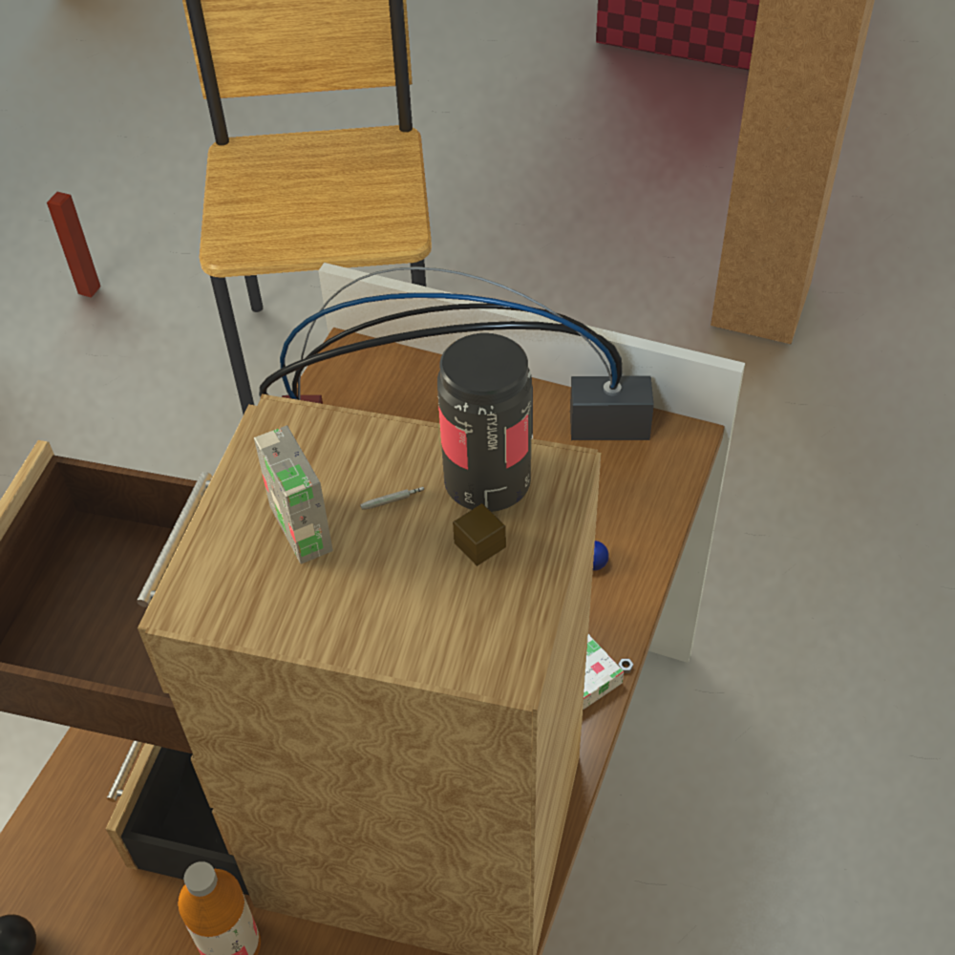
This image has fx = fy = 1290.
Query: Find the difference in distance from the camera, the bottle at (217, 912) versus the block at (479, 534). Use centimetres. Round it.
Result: 25 centimeters
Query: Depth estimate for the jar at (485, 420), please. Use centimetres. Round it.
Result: 99 centimeters
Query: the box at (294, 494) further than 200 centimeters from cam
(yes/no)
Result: No
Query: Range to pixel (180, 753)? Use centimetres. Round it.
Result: 150 centimeters
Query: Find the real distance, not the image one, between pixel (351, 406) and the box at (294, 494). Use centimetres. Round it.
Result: 94 centimeters
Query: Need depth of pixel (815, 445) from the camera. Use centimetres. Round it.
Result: 269 centimeters
